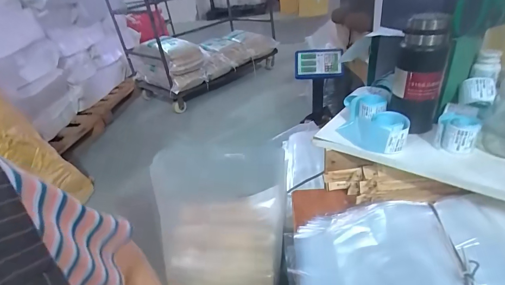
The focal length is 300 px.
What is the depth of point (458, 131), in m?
0.512
